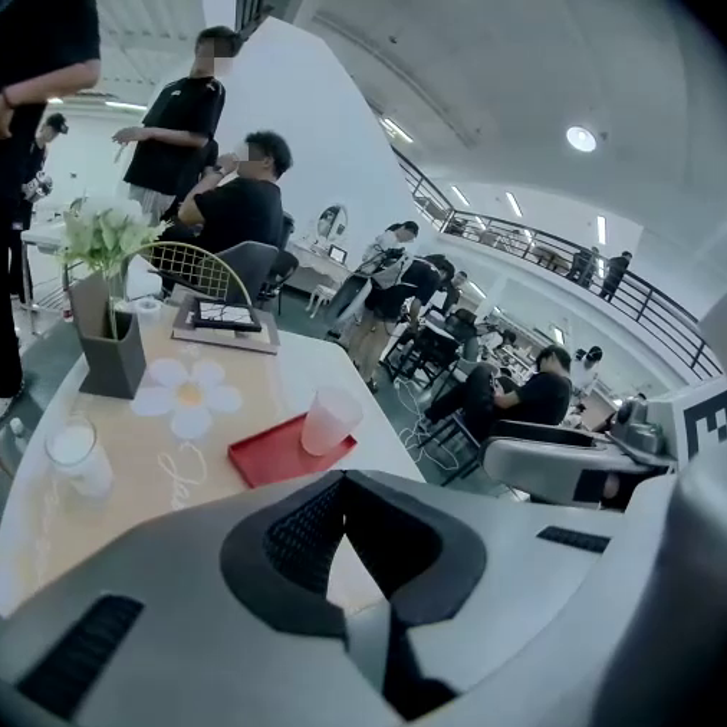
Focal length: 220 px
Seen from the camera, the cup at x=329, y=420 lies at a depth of 29.5 centimeters.
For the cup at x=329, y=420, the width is 6.8 centimeters.
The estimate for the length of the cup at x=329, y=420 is 11.2 centimeters.
